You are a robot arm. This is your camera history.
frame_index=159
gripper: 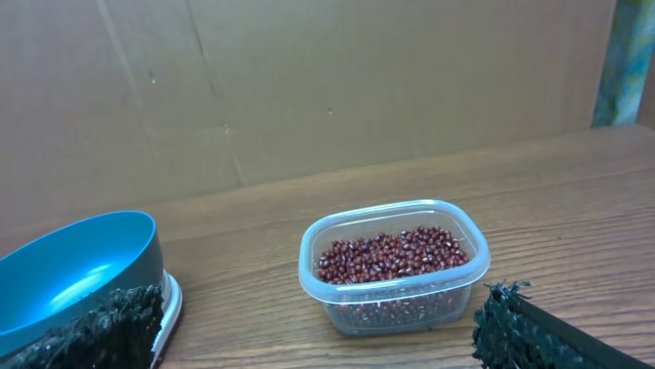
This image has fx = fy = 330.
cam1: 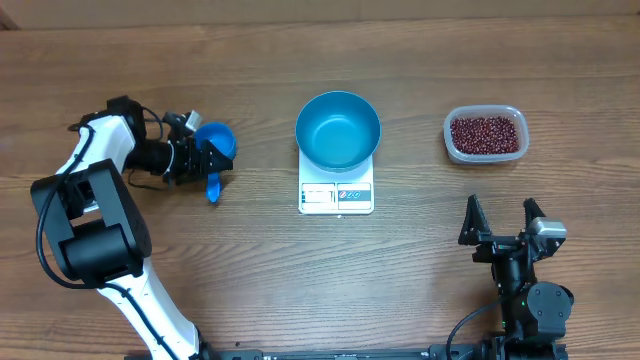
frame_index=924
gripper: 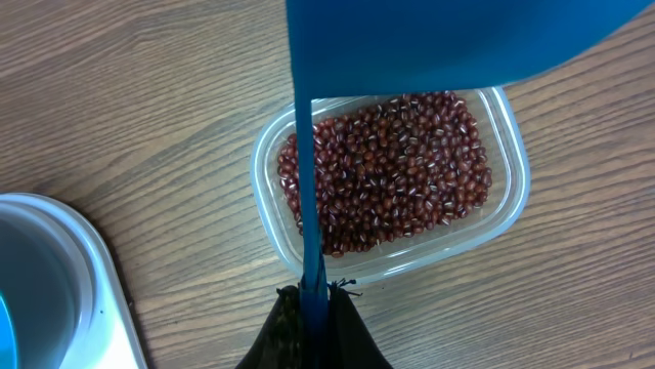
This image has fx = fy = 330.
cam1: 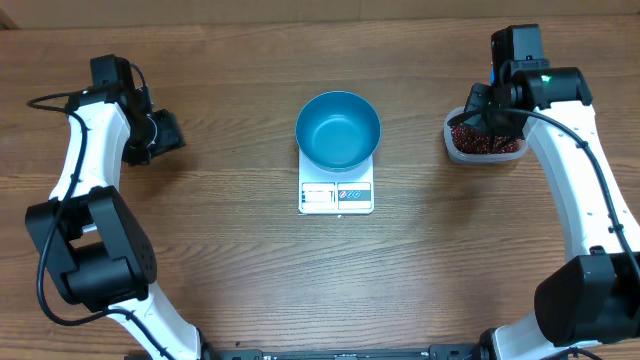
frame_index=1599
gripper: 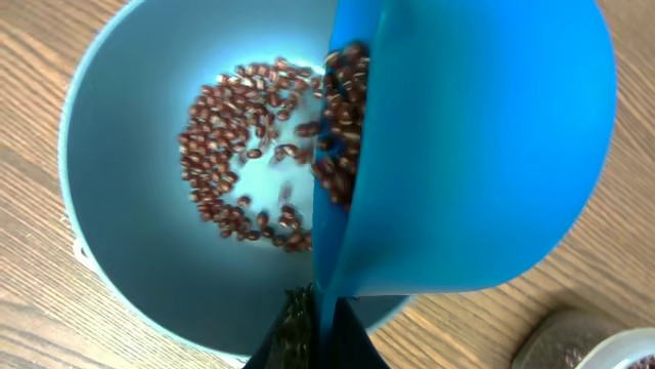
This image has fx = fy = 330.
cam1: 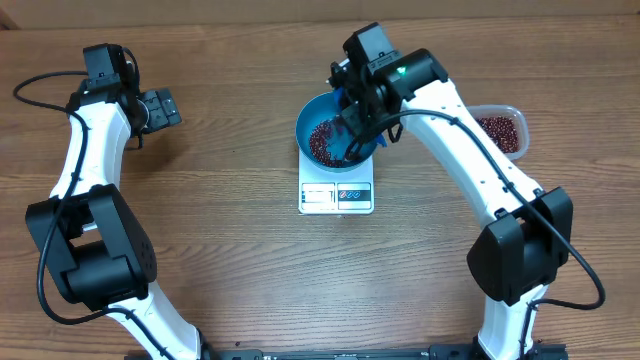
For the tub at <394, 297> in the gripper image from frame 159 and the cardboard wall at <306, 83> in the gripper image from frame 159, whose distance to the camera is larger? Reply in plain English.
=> The cardboard wall is further away.
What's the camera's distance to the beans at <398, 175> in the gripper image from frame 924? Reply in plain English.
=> Somewhere near 21.9 cm.
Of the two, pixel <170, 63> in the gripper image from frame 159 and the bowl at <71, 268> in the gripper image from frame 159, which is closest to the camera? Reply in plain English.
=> The bowl at <71, 268> in the gripper image from frame 159.
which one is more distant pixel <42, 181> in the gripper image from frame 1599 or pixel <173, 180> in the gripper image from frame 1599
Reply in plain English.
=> My answer is pixel <42, 181> in the gripper image from frame 1599.
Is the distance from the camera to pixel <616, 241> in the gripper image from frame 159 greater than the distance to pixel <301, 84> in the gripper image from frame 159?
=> nope
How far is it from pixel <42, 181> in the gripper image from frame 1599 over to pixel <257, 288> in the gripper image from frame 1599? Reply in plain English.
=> About 18.1 cm apart.
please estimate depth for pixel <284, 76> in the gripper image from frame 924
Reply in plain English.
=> I'd estimate 27.0 cm.
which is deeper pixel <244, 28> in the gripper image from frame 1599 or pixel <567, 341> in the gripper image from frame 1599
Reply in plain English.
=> I think pixel <567, 341> in the gripper image from frame 1599.
